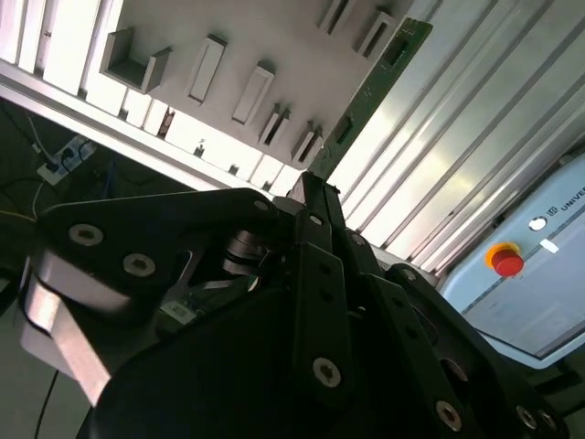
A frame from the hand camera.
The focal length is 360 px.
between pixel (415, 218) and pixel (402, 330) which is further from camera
Pixel (415, 218)
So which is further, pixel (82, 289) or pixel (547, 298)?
Pixel (547, 298)
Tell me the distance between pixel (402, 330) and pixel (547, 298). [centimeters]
45.9 centimetres
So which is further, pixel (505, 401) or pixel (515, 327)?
Pixel (515, 327)
